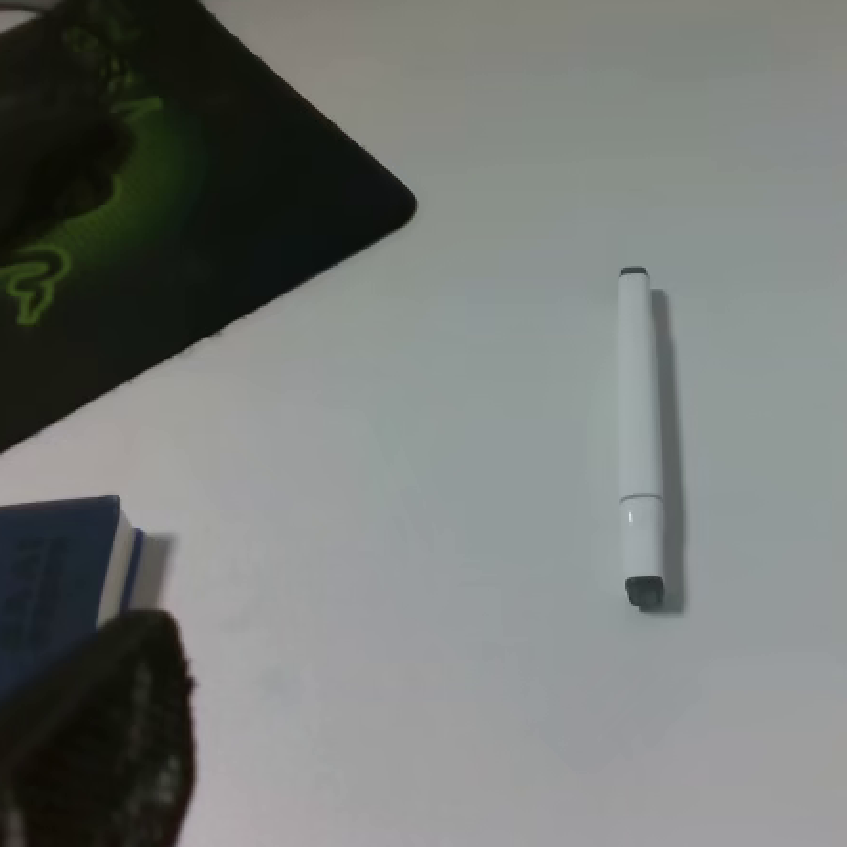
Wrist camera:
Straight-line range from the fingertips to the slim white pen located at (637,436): 0.316 metres.
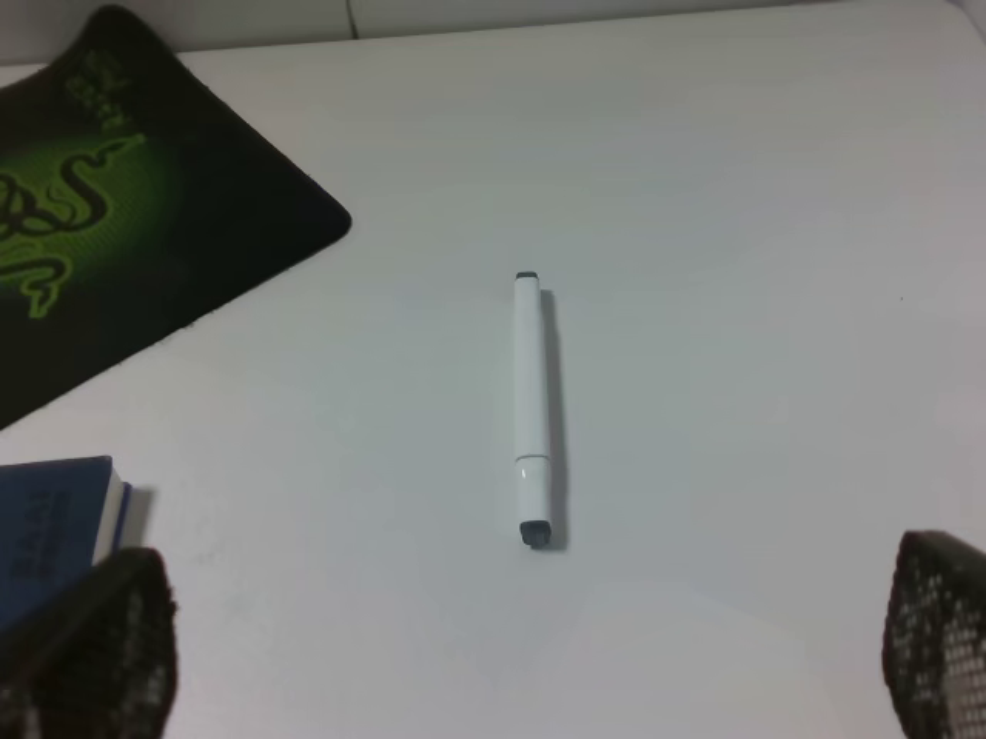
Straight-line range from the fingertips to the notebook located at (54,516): 0.343 metres.
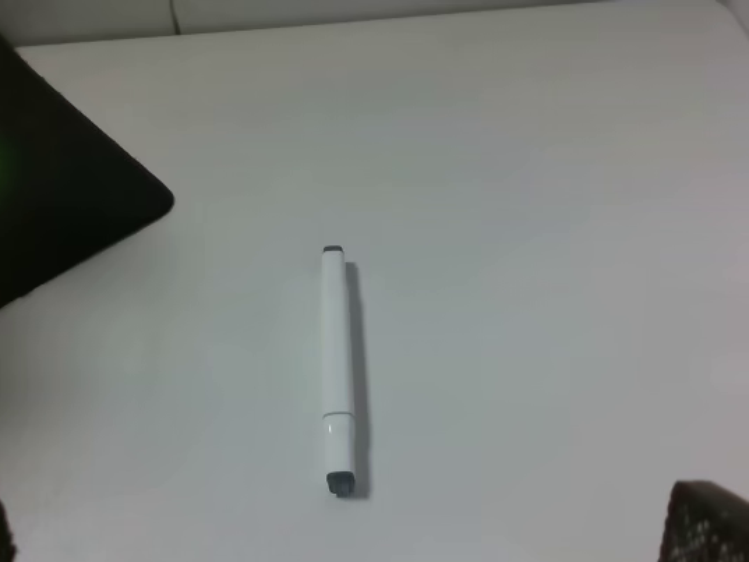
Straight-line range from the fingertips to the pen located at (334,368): 0.316 metres.
